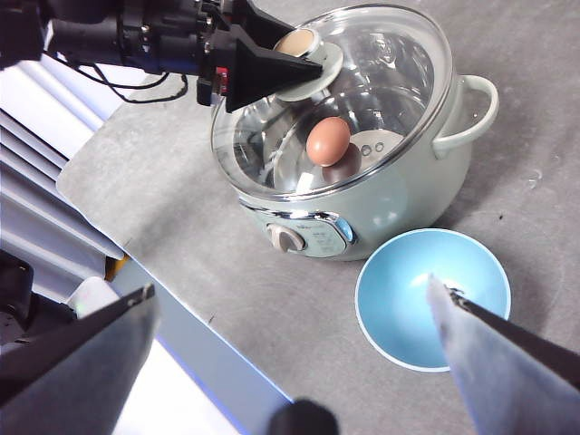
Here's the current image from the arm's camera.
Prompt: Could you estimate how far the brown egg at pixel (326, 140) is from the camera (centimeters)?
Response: About 42.7 centimeters from the camera.

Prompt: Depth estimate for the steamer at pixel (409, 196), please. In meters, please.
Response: 0.347 meters from the camera.

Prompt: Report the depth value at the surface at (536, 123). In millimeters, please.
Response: Somewhere near 432 millimeters.

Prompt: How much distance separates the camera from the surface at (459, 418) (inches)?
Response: Depth: 12.9 inches.

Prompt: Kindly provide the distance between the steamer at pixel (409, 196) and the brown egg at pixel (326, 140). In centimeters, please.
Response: I'd say 12.0 centimeters.

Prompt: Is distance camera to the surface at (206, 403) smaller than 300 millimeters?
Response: no

